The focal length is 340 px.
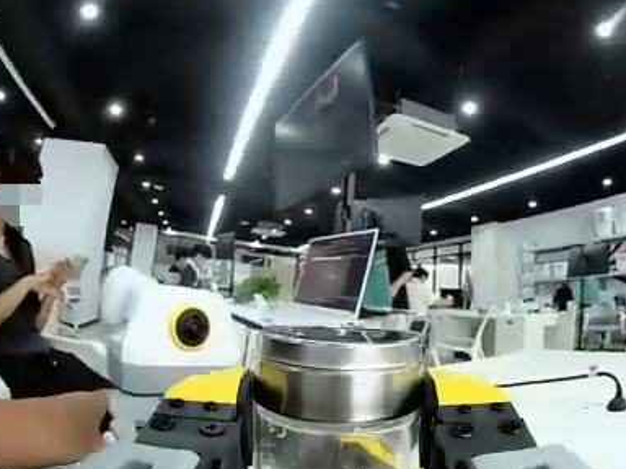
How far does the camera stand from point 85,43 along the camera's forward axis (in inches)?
100.10

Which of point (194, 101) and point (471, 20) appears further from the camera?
point (194, 101)

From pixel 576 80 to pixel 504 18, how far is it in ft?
3.685

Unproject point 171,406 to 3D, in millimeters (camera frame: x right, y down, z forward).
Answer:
(-38, 45, 77)

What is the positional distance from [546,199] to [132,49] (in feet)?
20.007

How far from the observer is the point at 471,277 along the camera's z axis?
515.0cm

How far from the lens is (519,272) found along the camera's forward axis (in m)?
4.931

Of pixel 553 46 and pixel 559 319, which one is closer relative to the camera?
pixel 553 46

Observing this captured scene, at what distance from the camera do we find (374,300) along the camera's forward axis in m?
1.976

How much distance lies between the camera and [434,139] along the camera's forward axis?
3.202 metres

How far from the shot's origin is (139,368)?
14.9 centimetres

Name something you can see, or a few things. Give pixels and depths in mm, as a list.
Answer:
- metal cap (341, 373): 85 mm

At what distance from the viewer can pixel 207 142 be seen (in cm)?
447.2

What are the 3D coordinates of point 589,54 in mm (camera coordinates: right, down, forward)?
(2411, -1570, 1975)

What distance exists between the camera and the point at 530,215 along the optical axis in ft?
16.543

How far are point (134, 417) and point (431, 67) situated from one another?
3309 millimetres

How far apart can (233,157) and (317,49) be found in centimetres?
198.7

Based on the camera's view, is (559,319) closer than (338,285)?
No
